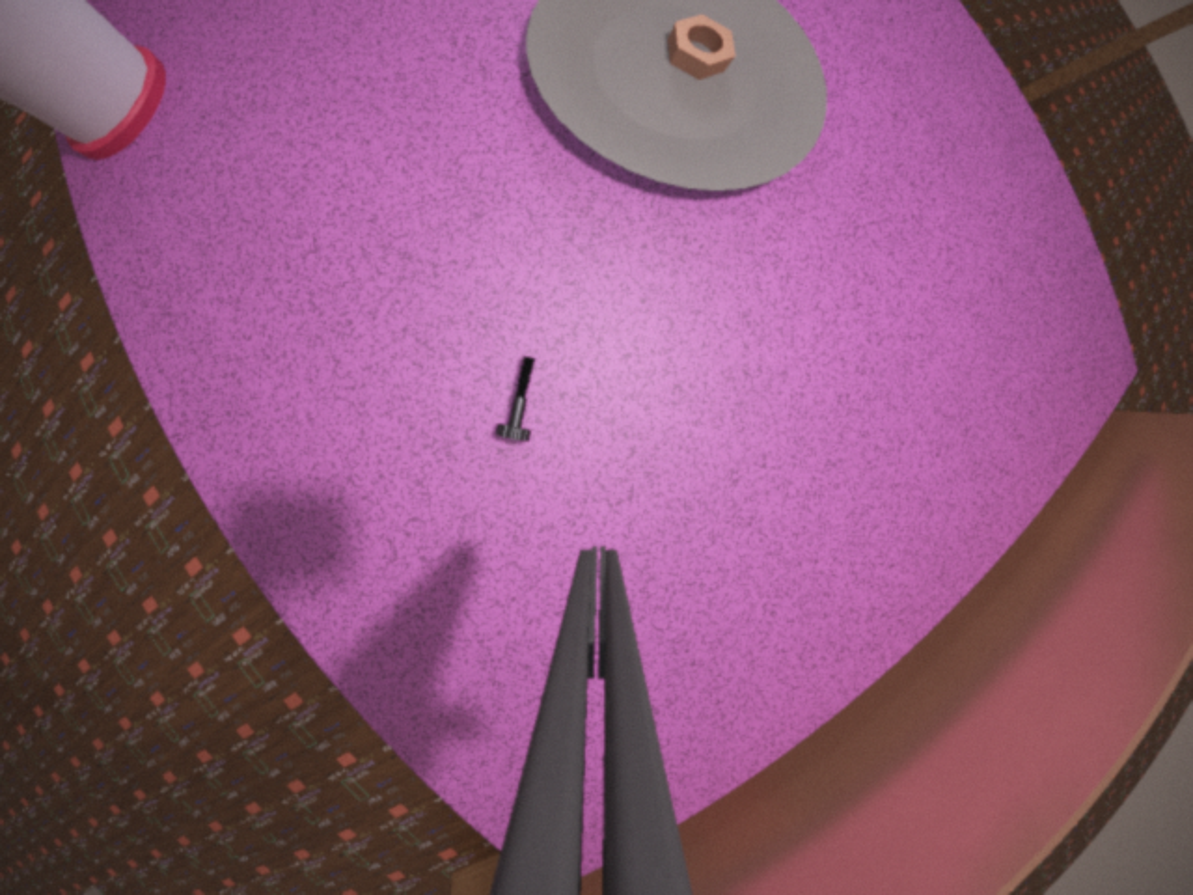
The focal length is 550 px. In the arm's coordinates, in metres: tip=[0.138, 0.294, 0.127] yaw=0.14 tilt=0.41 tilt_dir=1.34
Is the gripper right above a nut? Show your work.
Nut: at (701, 36)
Going straight down, the gripper lands at: (549, 476)
Gap right in the image ~ 0.090 m
Gap up in the image ~ 0.292 m
Image right, in the arm's axes = (cos(yaw), sin(yaw)) = (cos(0.14), sin(0.14)) = (0.990, 0.140)
Image up, in the arm's axes = (-sin(yaw), cos(yaw)) = (-0.140, 0.990)
Move = gap right * image right + gap up * image up = 0.090 * (0.990, 0.140) + 0.292 * (-0.140, 0.990) = (0.048, 0.302) m
Goal = tip + move = (0.138, 0.294) + (0.048, 0.302) = (0.186, 0.596) m
Distance to move = sqrt(0.048**2 + 0.302**2) = 0.306 m
Lined up (within 0.02 m)? 0.306 >= 0.02, so no
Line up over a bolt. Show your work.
Bolt: at (519, 405)
Going straight down, the gripper lands at: (549, 476)
Gap right in the image ~ -0.018 m
Gap up in the image ~ 0.039 m
Image right, in the arm's axes = (cos(yaw), sin(yaw)) = (cos(0.14), sin(0.14)) = (0.990, 0.140)
Image up, in the arm's axes = (-sin(yaw), cos(yaw)) = (-0.140, 0.990)
Move = gap right * image right + gap up * image up = -0.018 * (0.990, 0.140) + 0.039 * (-0.140, 0.990) = (-0.023, 0.036) m
Goal = tip + move = (0.138, 0.294) + (-0.023, 0.036) = (0.115, 0.330) m
Distance to move = sqrt((-0.023)**2 + 0.036**2) = 0.043 m
Lined up to begin with (within 0.02 m)? 0.043 >= 0.02, so no
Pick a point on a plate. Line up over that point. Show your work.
Plate: at (673, 109)
Going straight down, the gripper lands at: (549, 476)
Gap right in the image ~ 0.071 m
Gap up in the image ~ 0.231 m
Image right, in the arm's axes = (cos(yaw), sin(yaw)) = (cos(0.14), sin(0.14)) = (0.990, 0.140)
Image up, in the arm's axes = (-sin(yaw), cos(yaw)) = (-0.140, 0.990)
Move = gap right * image right + gap up * image up = 0.071 * (0.990, 0.140) + 0.231 * (-0.140, 0.990) = (0.038, 0.239) m
Goal = tip + move = (0.138, 0.294) + (0.038, 0.239) = (0.176, 0.533) m
Distance to move = sqrt(0.038**2 + 0.239**2) = 0.242 m
Lined up to begin with (within 0.02 m)? 0.242 >= 0.02, so no
